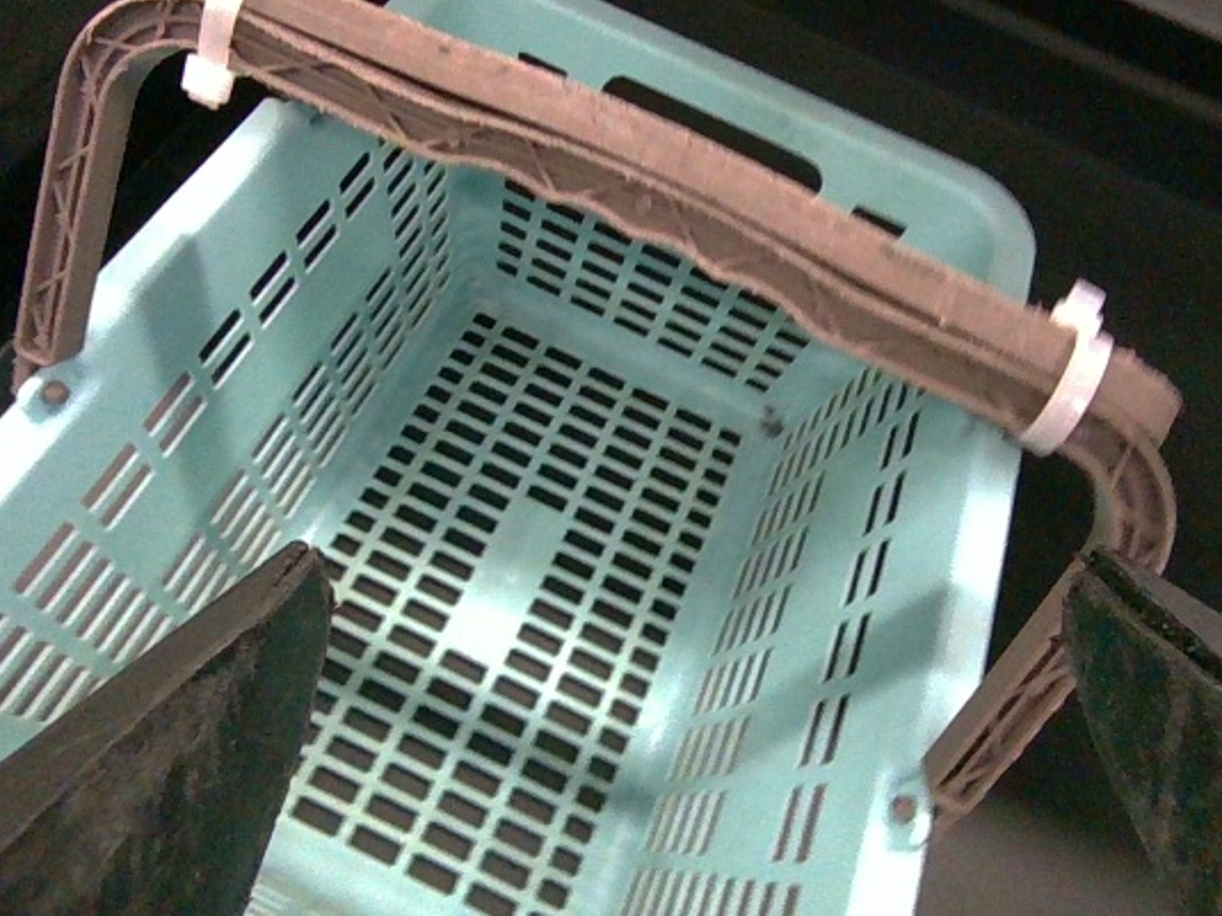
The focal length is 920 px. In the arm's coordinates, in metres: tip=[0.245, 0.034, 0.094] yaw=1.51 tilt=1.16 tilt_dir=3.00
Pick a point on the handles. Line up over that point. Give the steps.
Handles: at (636, 199)
Going straight down, the gripper lands at: (455, 909)
Offset right in the picture ≈ 0.007 m
Offset up in the picture ≈ 0.115 m
Picture right, in the arm's axes = (cos(yaw), sin(yaw)) = (cos(1.51), sin(1.51)) = (0.061, 0.998)
Picture up, in the arm's axes = (-sin(yaw), cos(yaw)) = (-0.998, 0.061)
Move = offset right · picture right + offset up · picture up = 0.007 · (0.061, 0.998) + 0.115 · (-0.998, 0.061) = (-0.114, 0.014) m
New position = tip + move = (0.245, 0.034) + (-0.114, 0.014) = (0.131, 0.048) m
Length of the move = √((-0.114)² + 0.014²) = 0.115 m
Lined up already (within 0.02 m)? 0.115 ≥ 0.02, so no
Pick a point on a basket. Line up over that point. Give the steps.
Basket: at (887, 508)
Going straight down, the gripper lands at: (455, 909)
Offset right in the picture ≈ 0.140 m
Offset up in the picture ≈ 0.123 m
Picture right, in the arm's axes = (cos(yaw), sin(yaw)) = (cos(1.51), sin(1.51)) = (0.061, 0.998)
Picture up, in the arm's axes = (-sin(yaw), cos(yaw)) = (-0.998, 0.061)
Move = offset right · picture right + offset up · picture up = 0.140 · (0.061, 0.998) + 0.123 · (-0.998, 0.061) = (-0.114, 0.147) m
New position = tip + move = (0.245, 0.034) + (-0.114, 0.147) = (0.131, 0.181) m
Length of the move = √((-0.114)² + 0.147²) = 0.186 m
Lined up already (within 0.02 m)? 0.186 ≥ 0.02, so no
